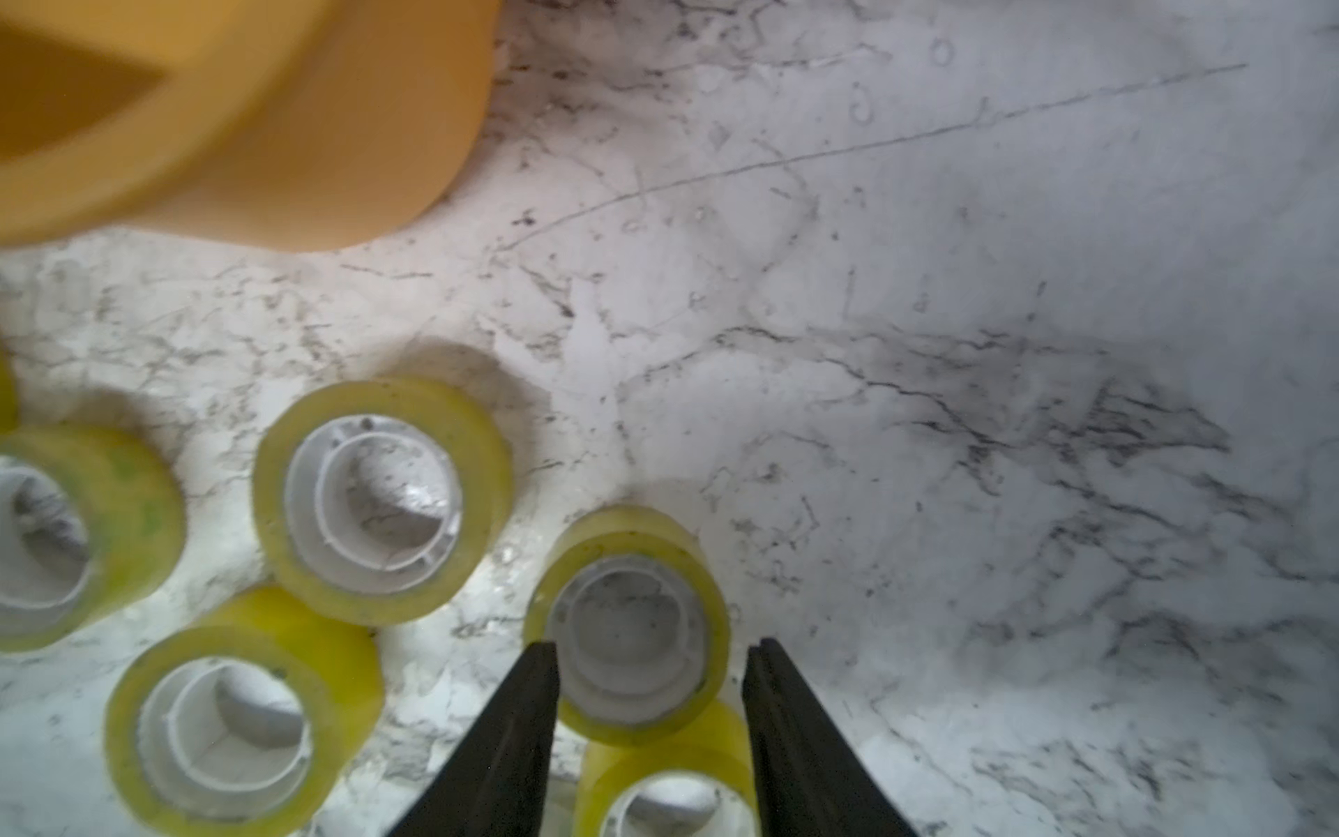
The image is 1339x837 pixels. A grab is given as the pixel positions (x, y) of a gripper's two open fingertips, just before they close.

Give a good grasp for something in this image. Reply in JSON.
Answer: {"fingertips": [[325, 340], [484, 624]]}

